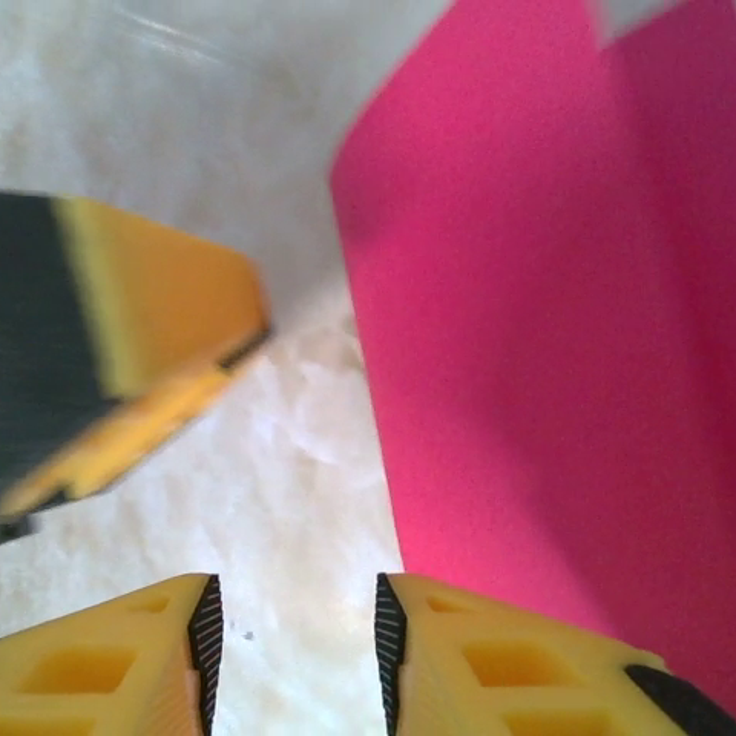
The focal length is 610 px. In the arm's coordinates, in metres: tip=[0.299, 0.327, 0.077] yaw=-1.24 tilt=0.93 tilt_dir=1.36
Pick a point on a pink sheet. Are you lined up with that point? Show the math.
Pink sheet: at (563, 215)
Where the gripper would land, going straight down: (523, 521)
Gap right in the picture ~ 0.009 m
Gap up in the picture ~ 0.068 m
Picture right, in the arm's axes = (cos(yaw), sin(yaw)) = (cos(-1.24), sin(-1.24)) = (0.325, -0.946)
Picture up, in the arm's axes = (-sin(yaw), cos(yaw)) = (0.946, 0.325)
Move = gap right * picture right + gap up * picture up = 0.009 * (0.325, -0.946) + 0.068 * (0.946, 0.325) = (0.067, 0.014) m
Goal = tip + move = (0.299, 0.327) + (0.067, 0.014) = (0.366, 0.341) m
Distance to move = sqrt(0.067**2 + 0.014**2) = 0.068 m
Lined up (within 0.02 m)? 0.068 >= 0.02, so no
